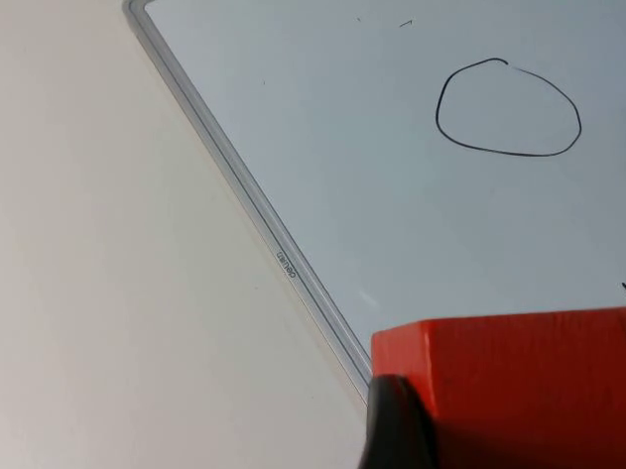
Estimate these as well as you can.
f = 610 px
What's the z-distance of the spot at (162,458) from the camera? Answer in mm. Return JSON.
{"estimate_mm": 368}

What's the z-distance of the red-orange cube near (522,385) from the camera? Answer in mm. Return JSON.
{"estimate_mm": 106}

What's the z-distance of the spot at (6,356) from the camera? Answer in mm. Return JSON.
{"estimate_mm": 401}

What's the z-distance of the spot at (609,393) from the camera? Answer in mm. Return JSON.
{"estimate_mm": 106}

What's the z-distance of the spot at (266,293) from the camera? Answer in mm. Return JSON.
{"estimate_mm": 415}

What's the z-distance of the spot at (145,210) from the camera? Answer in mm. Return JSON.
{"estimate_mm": 449}

